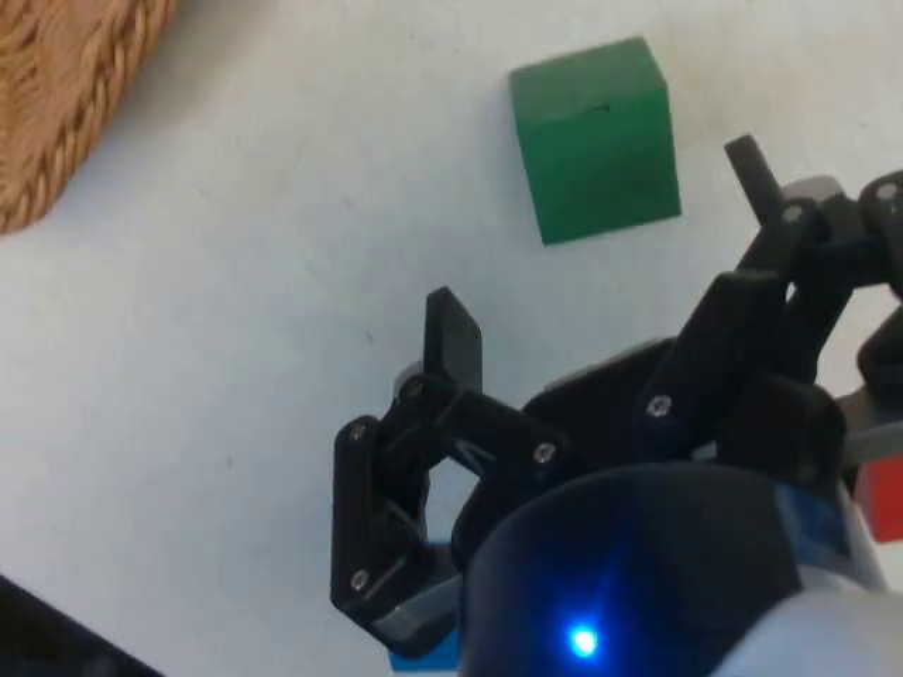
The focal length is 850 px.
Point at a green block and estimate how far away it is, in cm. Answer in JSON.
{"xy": [590, 109], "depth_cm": 28.0}
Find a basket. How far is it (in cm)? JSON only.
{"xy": [71, 52], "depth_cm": 27.4}
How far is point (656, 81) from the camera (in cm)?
27.9
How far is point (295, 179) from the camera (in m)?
0.350
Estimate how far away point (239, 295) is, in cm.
38.5
